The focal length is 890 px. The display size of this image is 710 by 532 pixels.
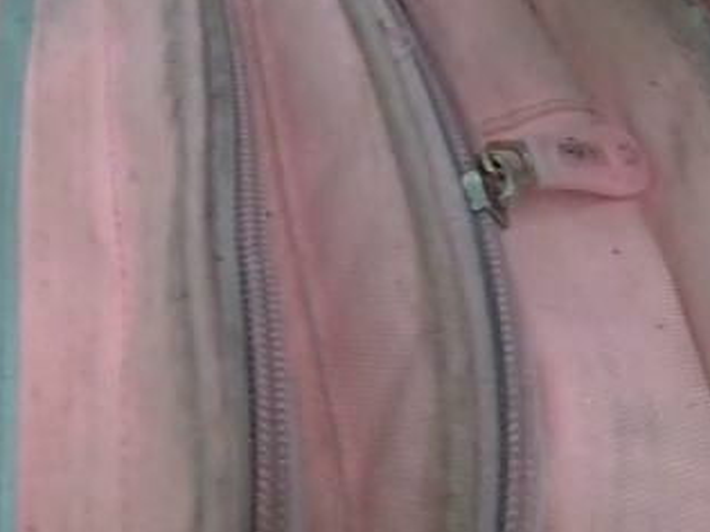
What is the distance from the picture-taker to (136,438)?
12.7 cm

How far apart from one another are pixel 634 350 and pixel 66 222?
3.67 inches

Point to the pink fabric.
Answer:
(312,303)

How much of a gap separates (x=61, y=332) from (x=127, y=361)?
0.013 metres

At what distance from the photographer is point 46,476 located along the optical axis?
0.129 m

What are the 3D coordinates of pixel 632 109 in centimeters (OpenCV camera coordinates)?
(4.8, -2.7, 15.3)

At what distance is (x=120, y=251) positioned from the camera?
140mm

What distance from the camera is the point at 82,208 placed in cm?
14.5

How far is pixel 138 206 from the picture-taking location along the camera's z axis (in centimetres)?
14.1

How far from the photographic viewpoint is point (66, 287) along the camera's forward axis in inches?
5.52

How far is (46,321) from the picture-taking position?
13.9cm

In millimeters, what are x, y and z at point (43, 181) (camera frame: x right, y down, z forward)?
(-52, -14, 148)

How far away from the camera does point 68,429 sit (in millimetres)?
131
